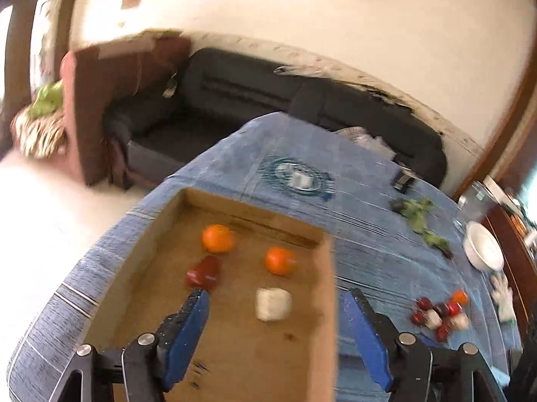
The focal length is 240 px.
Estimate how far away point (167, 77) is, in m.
1.212
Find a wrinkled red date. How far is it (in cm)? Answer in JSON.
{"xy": [203, 275], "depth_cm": 21.6}
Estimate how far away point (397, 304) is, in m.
0.301
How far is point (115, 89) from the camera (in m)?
0.925
